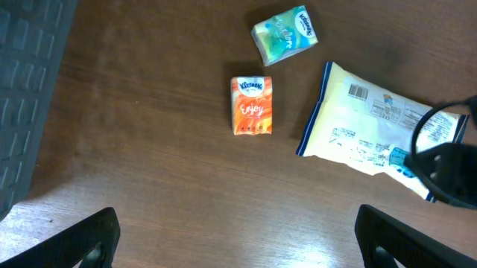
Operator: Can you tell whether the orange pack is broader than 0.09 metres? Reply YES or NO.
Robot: NO
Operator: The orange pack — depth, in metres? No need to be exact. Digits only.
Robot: 0.31
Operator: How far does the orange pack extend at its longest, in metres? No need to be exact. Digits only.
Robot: 0.07
